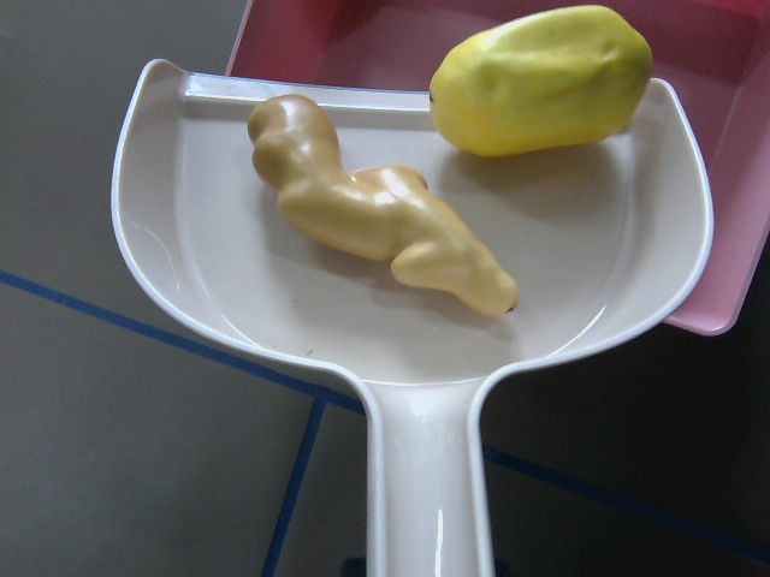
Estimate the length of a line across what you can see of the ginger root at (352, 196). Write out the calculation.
Real size ≈ 13.3 cm
Opposite edges: (248, 126), (514, 306)
Apparent size = √((514 − 248)² + (306 − 126)²) = 321 px
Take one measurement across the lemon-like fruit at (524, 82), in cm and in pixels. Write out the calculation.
Real size ≈ 8.5 cm
Opposite edges: (430, 97), (652, 64)
Apparent size = √((652 − 430)² + (97 − 64)²) = 224 px
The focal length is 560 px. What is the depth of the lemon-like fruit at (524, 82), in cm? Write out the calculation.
Depth = focal length × real size / apparent size = 560 × 8.5 / 224 = 21.2 cm
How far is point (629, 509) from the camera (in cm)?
38.7
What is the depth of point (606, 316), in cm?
21.7
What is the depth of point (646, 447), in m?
0.387
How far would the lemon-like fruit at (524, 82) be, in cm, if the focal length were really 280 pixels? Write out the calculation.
Depth = focal length × real size / apparent size = 280 × 8.5 / 224 = 10.6 cm
